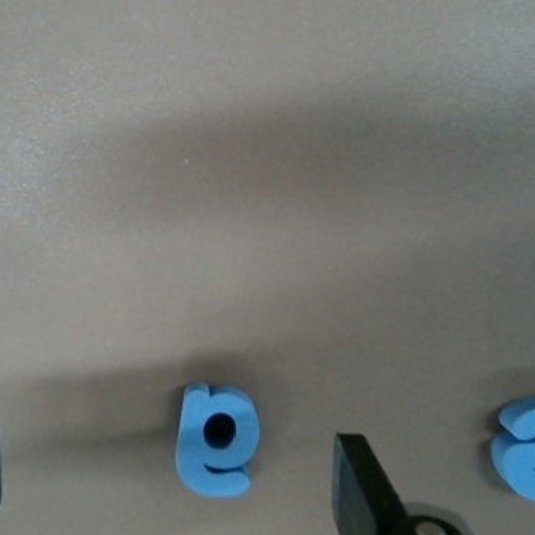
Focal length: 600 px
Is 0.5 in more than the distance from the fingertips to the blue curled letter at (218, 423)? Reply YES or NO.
NO
